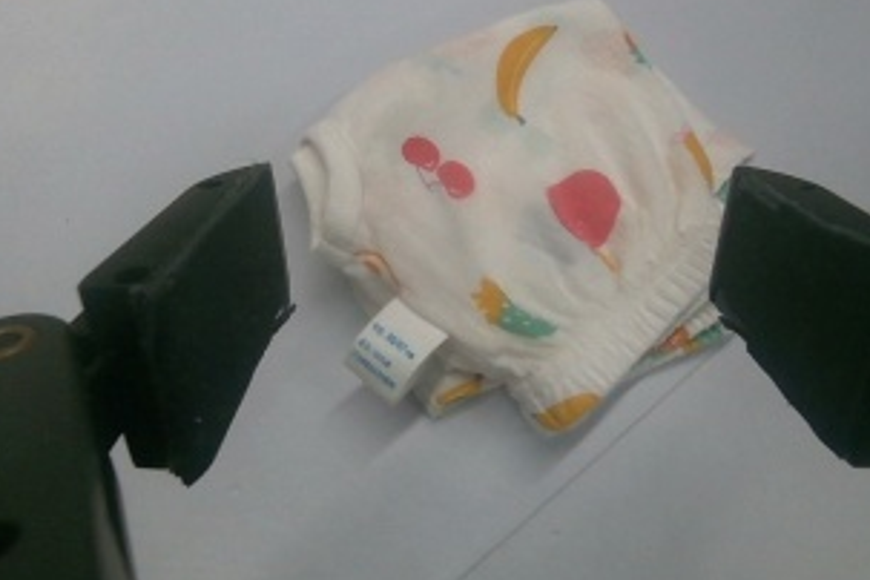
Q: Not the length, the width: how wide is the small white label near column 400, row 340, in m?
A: Roughly 0.02 metres
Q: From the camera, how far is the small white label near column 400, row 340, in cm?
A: Roughly 18 centimetres
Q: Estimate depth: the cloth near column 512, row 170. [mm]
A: Roughly 233 millimetres
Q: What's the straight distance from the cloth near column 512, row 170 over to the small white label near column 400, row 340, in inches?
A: Roughly 3 inches
